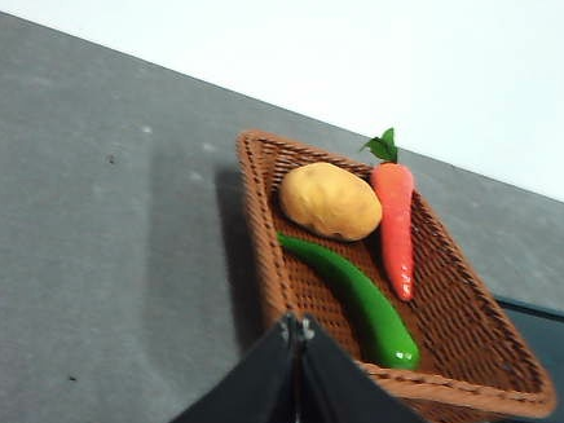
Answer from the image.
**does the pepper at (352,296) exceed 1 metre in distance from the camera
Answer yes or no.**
no

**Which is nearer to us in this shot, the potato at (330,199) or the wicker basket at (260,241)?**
the wicker basket

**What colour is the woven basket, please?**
The woven basket is brown.

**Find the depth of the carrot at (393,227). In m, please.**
about 0.506 metres

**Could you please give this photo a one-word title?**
Vegetables

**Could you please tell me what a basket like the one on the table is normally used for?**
It is normally used for holding or carrying things such as food.

